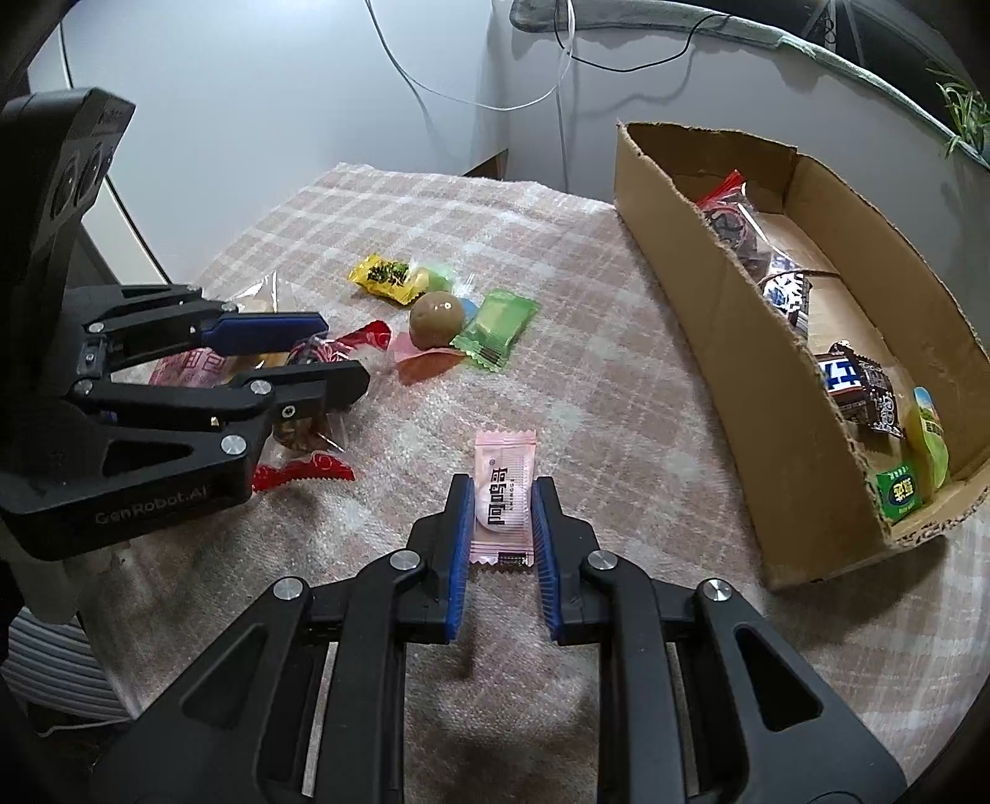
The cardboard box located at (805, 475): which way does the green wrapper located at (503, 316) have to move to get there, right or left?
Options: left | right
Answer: right
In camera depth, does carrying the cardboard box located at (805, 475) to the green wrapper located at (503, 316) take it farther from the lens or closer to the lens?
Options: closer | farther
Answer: farther
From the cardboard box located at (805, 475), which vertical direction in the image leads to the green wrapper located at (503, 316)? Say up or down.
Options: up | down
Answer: up
